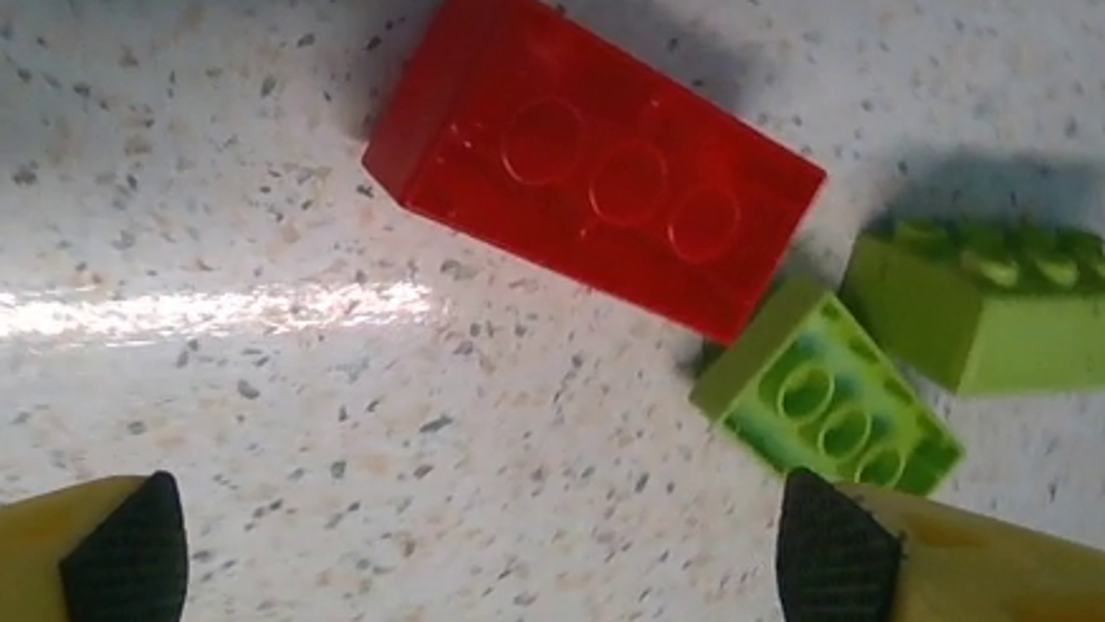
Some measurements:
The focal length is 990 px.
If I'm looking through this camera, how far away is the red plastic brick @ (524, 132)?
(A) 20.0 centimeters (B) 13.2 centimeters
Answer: (B)
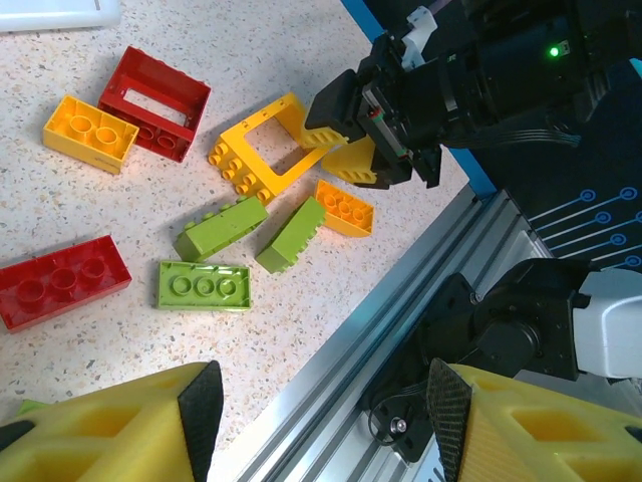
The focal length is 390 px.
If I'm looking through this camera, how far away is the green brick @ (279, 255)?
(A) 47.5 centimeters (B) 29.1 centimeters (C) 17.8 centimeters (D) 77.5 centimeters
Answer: (B)
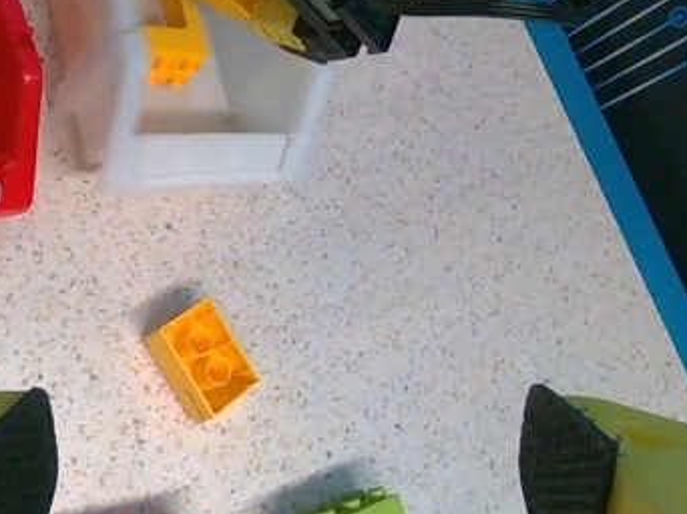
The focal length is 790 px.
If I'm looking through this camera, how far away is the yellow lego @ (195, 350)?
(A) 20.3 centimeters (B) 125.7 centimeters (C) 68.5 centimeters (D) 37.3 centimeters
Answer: (D)
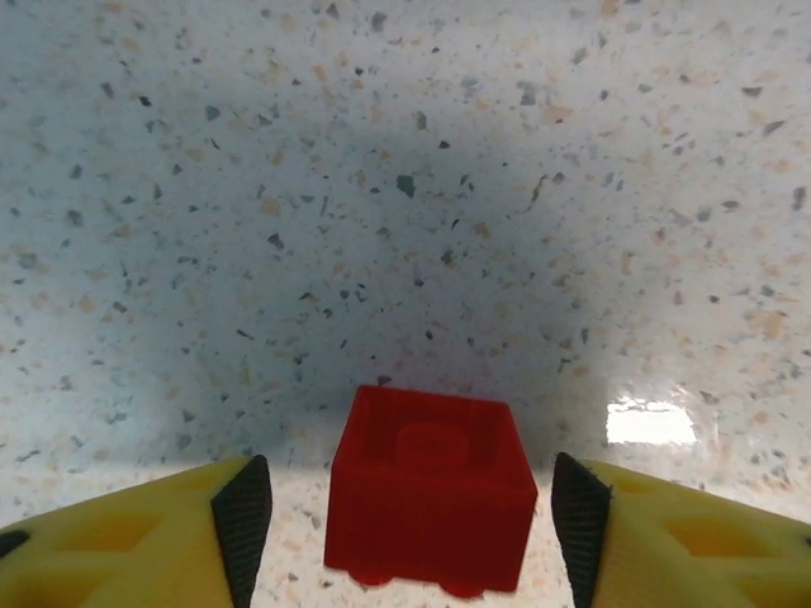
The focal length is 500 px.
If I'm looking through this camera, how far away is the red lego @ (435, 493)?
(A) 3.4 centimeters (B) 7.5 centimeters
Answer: (B)
